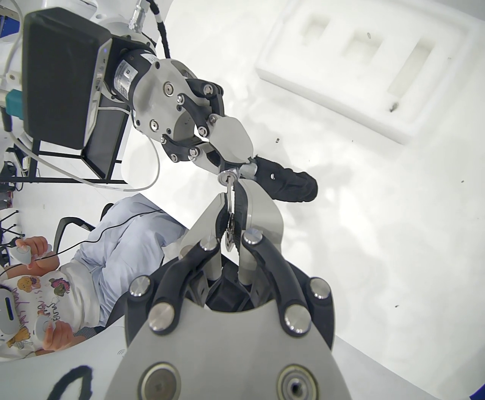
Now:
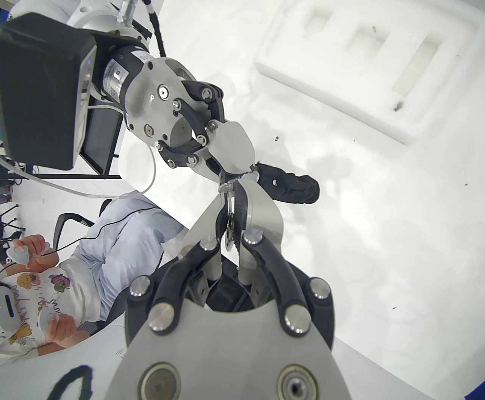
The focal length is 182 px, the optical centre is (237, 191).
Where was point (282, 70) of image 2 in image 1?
[281, 75]
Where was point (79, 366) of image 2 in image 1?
[79, 366]
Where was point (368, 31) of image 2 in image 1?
[363, 37]
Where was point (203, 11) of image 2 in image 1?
[205, 21]
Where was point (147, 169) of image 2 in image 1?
[151, 171]
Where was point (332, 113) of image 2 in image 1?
[330, 116]
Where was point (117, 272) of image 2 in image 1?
[117, 276]
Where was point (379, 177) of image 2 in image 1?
[377, 176]
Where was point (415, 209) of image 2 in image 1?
[413, 207]
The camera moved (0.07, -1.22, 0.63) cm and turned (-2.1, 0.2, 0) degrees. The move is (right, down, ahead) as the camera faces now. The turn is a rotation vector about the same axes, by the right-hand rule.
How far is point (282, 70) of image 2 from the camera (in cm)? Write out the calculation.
In image 1: (281, 75)
Lens distortion: small
With the camera's turn undone = (281, 75) rotated by (2.1, -0.2, 0) degrees = (281, 65)
Parallax in y = 65 - 70 = -5 px, too small to triangulate
Estimated depth ≈ 30.4 cm
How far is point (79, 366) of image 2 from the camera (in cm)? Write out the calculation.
In image 1: (79, 366)
Lens distortion: too large to triangulate
Estimated depth ≈ 23.7 cm
